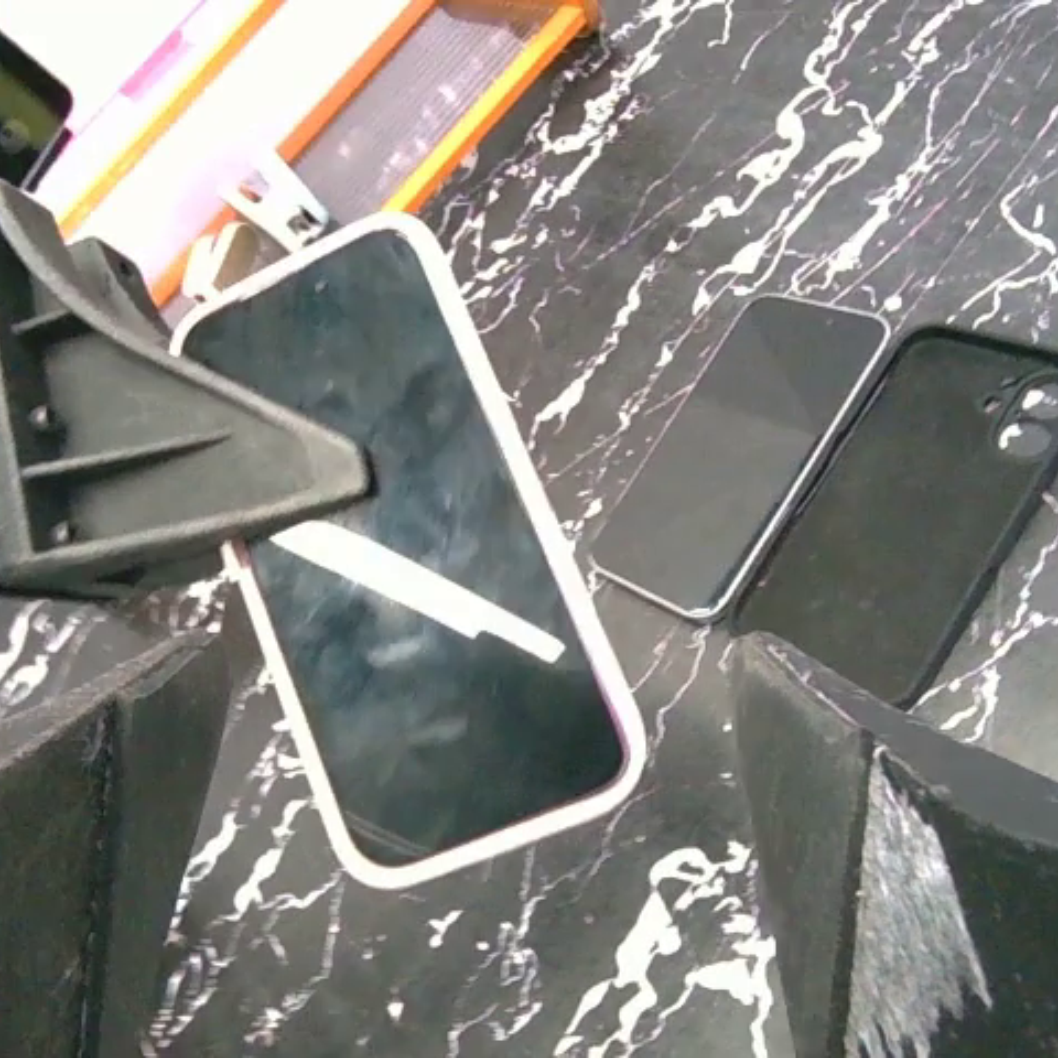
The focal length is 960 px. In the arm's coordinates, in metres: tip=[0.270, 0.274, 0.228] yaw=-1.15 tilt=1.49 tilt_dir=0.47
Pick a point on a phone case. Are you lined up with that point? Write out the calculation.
Phone case: pixel (909, 523)
Spot straight below the gripper: (824, 924)
Gap right in the picture ≈ 0.057 m
Gap up in the picture ≈ 0.130 m
Picture right, in the arm's axes = (cos(yaw), sin(yaw)) = (cos(-1.15), sin(-1.15)) = (0.408, -0.913)
Picture up, in the arm's axes = (-sin(yaw), cos(yaw)) = (0.913, 0.408)
Move = gap right × picture right + gap up × picture up = 0.057 × (0.408, -0.913) + 0.130 × (0.913, 0.408) = (0.142, 0.001) m
Target = tip + move = (0.270, 0.274) + (0.142, 0.001) = (0.412, 0.275) m
Length of the move = √(0.142² + 0.001²) = 0.142 m
Lined up (within 0.02 m)? 0.142 ≥ 0.02, so no
